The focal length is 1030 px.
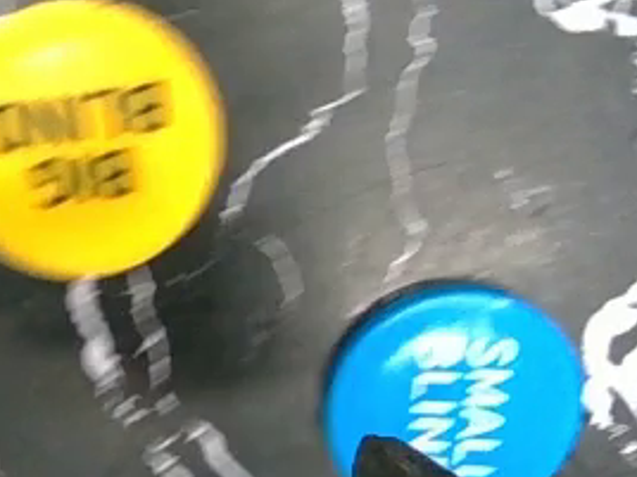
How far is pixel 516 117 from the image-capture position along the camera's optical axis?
20.1 centimetres

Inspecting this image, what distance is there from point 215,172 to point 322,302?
0.033 m

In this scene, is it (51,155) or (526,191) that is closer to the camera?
(51,155)

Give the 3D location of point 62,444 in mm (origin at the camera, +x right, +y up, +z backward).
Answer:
(-52, -42, -203)

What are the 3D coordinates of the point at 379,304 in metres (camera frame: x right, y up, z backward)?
(0.011, -0.013, -0.206)

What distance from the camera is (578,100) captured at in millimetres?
202

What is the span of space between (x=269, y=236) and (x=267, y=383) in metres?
0.030

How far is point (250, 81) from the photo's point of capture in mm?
192

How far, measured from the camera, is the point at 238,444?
0.209 metres

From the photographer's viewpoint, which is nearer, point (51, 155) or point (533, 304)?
point (51, 155)

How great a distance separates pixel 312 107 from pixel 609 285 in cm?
6.9

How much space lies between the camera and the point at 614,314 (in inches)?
8.41

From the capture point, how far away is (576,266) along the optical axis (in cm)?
21.0

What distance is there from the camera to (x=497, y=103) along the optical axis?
7.87 inches

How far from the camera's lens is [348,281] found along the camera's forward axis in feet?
0.668

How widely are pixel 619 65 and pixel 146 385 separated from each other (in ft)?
0.349

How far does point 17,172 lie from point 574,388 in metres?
0.115

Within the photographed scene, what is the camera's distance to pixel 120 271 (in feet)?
0.641

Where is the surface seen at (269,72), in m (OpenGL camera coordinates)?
(-0.010, 0.030, -0.192)

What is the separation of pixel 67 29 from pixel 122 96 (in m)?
0.015
